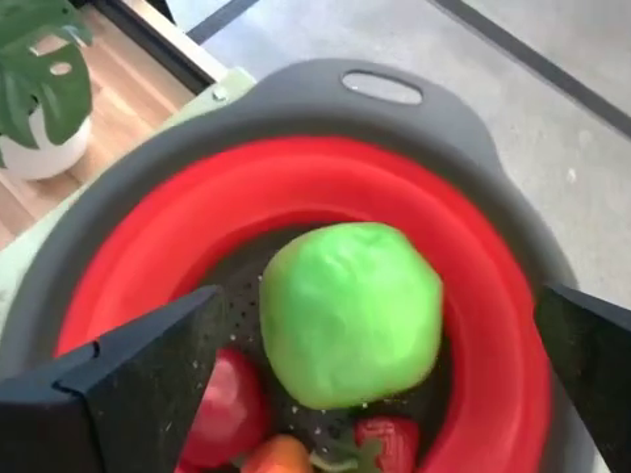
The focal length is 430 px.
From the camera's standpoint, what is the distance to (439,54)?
57.99 inches

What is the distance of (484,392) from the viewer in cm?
17.1

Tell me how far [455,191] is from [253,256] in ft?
0.358

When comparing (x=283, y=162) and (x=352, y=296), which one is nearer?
(x=352, y=296)

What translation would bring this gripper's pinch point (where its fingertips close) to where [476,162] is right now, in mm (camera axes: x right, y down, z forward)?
(43, -46, 53)

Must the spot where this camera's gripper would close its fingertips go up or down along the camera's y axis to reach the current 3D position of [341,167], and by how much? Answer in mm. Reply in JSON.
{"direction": "up", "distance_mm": 49}

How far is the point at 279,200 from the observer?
206mm

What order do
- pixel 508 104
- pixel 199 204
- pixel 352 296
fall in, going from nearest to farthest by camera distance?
pixel 352 296, pixel 199 204, pixel 508 104

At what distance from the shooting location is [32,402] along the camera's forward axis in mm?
58

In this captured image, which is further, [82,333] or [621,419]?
[82,333]

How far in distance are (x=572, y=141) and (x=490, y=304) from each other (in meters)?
1.441

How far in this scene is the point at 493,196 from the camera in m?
0.160

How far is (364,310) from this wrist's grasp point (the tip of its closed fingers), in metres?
0.043

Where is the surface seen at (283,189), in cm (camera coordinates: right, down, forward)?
(-1.5, -2.2, 20.2)

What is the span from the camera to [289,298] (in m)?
0.159

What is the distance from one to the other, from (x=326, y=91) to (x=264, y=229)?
0.076 metres

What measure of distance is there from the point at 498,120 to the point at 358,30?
0.589m

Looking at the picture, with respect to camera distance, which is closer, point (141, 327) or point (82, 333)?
point (141, 327)

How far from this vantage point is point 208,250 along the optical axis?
0.209 m

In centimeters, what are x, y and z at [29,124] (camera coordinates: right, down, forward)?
(-16.9, -6.7, 26.6)

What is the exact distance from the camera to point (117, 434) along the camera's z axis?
6.8 centimetres

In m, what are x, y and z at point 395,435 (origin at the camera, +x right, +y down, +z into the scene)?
(0.034, 0.085, 0.180)

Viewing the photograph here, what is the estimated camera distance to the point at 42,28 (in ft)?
0.876

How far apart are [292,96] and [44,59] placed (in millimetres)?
189

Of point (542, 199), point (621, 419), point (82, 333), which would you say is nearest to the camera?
point (621, 419)

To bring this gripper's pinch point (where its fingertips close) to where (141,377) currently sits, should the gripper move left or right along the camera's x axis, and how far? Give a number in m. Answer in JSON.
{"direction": "left", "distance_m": 0.048}

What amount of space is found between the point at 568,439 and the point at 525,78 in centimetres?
157.4
